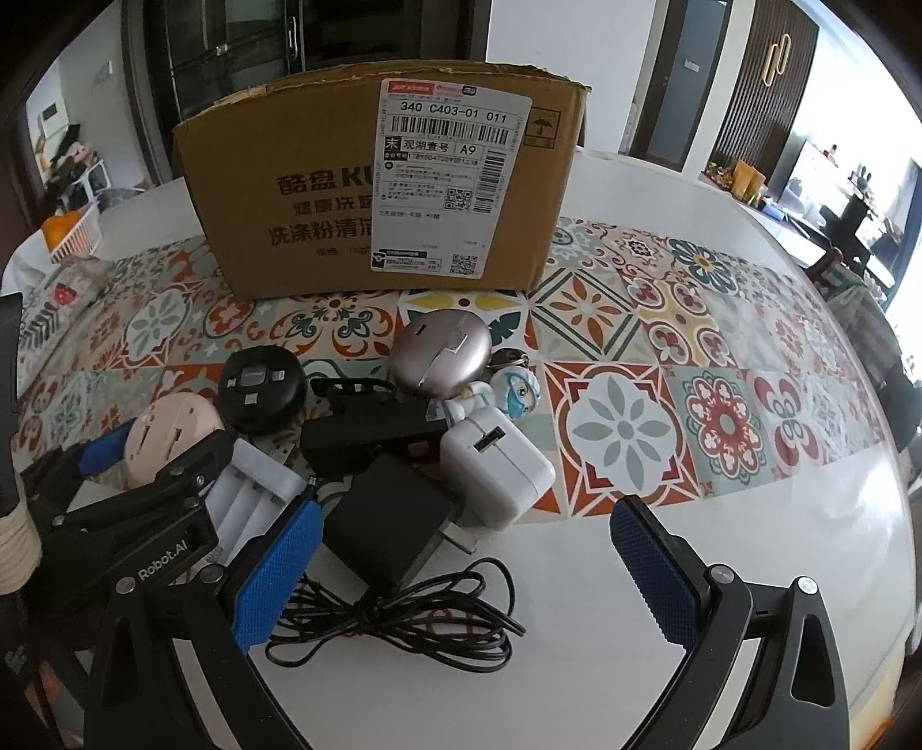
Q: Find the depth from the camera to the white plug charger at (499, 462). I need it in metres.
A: about 0.135 m
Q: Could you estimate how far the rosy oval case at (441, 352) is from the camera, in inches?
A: about 7.1 in
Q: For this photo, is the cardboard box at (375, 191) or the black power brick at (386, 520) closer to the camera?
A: the black power brick
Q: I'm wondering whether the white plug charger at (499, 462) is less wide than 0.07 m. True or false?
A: true
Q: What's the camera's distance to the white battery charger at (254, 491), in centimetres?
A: about 15.6 cm
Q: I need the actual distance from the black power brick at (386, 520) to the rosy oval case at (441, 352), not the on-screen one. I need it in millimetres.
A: about 88 mm
